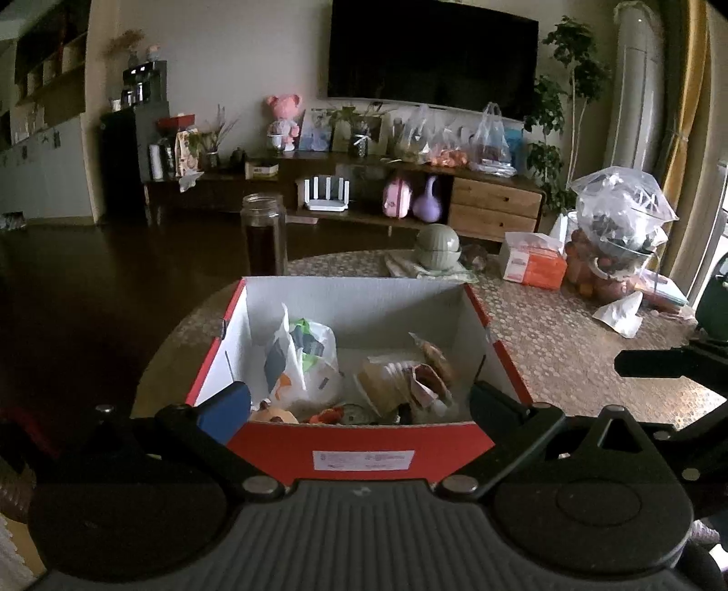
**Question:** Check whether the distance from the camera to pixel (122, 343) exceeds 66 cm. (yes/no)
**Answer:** yes

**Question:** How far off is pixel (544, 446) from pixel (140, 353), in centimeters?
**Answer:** 142.0 cm

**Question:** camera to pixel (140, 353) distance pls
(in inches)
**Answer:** 44.8 in

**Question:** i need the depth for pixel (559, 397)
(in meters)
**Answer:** 0.388 m

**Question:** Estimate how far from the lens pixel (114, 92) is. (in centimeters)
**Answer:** 175.3 cm

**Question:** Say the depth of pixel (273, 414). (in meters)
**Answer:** 0.266 m

